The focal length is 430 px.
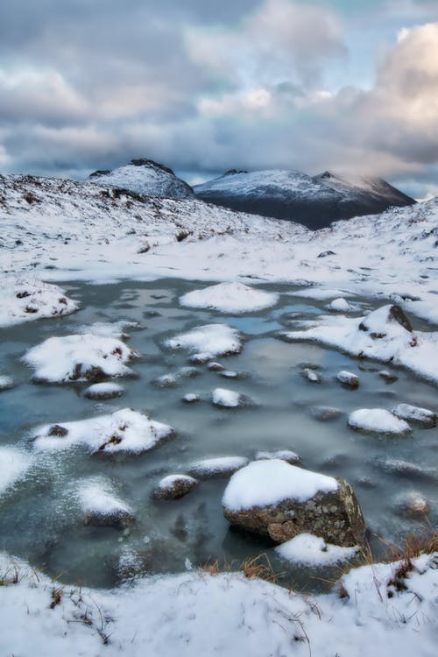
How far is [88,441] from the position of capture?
5.48 meters

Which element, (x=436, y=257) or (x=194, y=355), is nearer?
(x=194, y=355)

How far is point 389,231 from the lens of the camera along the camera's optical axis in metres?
27.2

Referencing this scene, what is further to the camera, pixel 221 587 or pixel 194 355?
pixel 194 355

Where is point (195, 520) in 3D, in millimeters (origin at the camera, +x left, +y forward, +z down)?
(232, 4309, 1919)

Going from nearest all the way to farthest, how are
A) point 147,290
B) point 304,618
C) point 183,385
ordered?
1. point 304,618
2. point 183,385
3. point 147,290

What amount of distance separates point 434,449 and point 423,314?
7791mm

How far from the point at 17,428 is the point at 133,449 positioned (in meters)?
1.72

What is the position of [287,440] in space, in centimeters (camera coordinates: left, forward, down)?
(-93, 582, 150)

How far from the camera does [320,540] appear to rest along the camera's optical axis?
12.9 feet

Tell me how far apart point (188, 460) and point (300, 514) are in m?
1.73

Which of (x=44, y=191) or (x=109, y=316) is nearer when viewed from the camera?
(x=109, y=316)

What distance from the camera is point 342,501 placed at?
396 cm

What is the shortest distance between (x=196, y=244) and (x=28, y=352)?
16926 mm

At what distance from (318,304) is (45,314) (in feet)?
26.9

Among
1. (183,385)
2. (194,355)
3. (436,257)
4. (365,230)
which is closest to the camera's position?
(183,385)

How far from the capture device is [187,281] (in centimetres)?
1708

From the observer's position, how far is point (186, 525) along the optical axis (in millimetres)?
4242

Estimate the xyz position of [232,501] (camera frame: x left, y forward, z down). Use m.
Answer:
(-0.13, 4.13, 1.65)

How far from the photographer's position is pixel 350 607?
9.70ft

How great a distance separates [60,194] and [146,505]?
37.9 metres

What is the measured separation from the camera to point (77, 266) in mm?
18656

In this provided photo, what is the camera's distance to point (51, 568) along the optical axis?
12.0 ft
